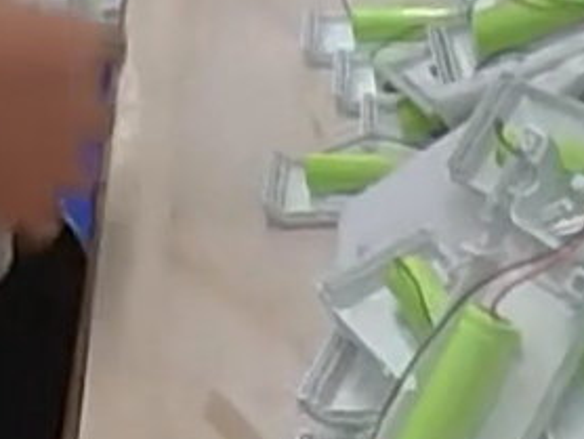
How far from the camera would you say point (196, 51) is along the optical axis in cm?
65.8

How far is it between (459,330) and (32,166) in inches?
7.14

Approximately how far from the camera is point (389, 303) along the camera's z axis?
41.6 centimetres

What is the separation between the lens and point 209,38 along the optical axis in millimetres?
678

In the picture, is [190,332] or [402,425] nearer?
[402,425]

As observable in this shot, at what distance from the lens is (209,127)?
61.5cm

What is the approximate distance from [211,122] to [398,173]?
0.421ft

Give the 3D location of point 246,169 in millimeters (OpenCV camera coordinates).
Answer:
(-18, -21, 582)

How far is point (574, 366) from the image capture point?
0.310 meters

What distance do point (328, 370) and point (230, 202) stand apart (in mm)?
159

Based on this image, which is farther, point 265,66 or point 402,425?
point 265,66

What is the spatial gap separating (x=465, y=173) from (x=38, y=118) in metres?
0.132

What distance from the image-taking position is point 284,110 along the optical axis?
0.612 m

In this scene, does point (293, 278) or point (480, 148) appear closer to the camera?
point (480, 148)

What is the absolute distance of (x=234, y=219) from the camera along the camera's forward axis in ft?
1.805

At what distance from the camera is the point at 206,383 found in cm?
47.6

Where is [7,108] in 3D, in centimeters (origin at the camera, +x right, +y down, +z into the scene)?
(-8.5, -3.3, 43.2)

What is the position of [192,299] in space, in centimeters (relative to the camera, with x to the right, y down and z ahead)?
(-3.6, 2.9, 52.2)

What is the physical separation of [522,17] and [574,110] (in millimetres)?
93

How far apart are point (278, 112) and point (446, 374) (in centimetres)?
30.3

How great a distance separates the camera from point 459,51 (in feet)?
1.742

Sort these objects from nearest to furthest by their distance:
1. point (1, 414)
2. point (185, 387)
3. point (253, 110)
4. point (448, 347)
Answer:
point (448, 347) < point (185, 387) < point (1, 414) < point (253, 110)

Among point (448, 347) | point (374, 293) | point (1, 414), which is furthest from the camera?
point (1, 414)
